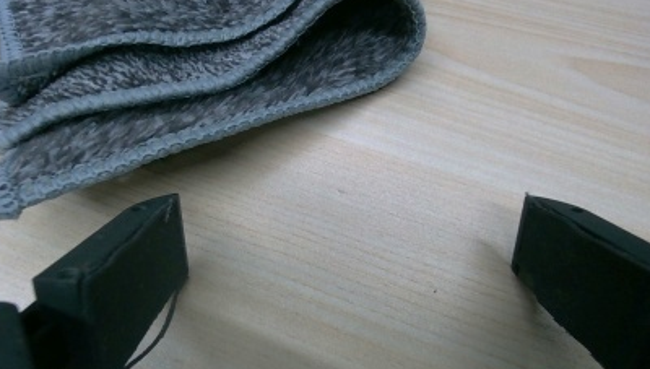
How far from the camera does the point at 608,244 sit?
6.8cm

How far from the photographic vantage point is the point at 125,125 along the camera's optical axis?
0.365 feet

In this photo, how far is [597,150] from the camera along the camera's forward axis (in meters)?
0.129

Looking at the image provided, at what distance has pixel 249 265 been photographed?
0.352ft

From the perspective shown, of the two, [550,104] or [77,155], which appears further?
[550,104]

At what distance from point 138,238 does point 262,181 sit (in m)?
0.057

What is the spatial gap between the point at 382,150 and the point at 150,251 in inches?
3.33

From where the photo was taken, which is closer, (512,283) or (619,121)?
(512,283)

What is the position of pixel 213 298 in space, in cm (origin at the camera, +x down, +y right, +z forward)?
(3.4, -3.3, 10.3)

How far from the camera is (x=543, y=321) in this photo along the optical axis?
0.333 ft

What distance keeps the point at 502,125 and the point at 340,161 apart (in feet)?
0.210

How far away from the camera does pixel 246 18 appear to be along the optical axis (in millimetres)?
132

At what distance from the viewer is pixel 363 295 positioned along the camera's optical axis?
4.11 inches

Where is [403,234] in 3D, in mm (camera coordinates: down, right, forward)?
(16, 25, 113)

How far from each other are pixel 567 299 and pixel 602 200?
2.36 inches

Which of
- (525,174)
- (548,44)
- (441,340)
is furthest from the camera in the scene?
(548,44)

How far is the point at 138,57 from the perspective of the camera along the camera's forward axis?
0.115 m

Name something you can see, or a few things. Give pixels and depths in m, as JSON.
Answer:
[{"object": "cloth", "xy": [176, 80], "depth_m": 0.117}]
